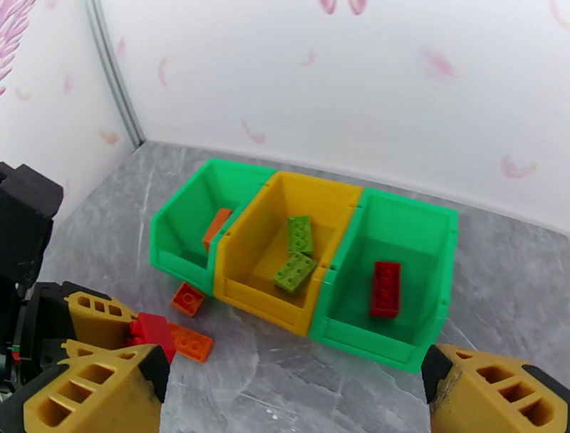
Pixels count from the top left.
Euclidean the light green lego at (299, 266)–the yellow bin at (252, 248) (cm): 6
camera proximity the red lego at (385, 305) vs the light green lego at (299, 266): red lego
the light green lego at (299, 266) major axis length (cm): 5
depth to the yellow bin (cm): 37
